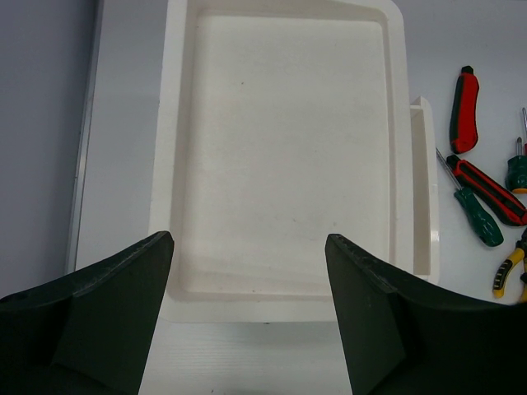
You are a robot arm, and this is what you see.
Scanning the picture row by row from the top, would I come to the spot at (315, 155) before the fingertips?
yes
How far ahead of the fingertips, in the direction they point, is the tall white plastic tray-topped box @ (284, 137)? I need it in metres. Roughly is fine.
roughly 0.12 m
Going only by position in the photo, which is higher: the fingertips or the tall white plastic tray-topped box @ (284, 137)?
the tall white plastic tray-topped box @ (284, 137)
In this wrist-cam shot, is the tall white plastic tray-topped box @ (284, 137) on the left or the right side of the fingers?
right
